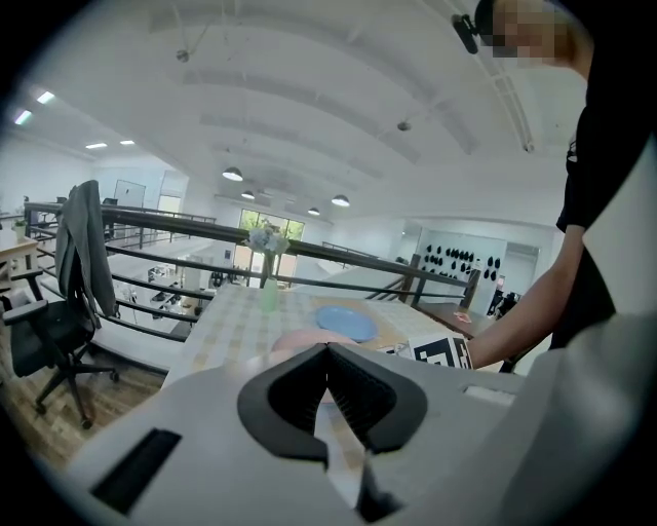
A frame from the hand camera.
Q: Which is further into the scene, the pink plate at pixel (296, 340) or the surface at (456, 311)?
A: the surface at (456, 311)
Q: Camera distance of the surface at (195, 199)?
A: roughly 3.95 meters
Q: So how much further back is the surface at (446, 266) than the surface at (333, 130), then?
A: roughly 1.20 meters
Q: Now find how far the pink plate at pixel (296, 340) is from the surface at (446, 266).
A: roughly 4.98 meters
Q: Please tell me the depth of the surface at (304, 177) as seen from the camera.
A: roughly 4.57 meters
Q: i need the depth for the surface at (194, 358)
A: roughly 0.25 meters
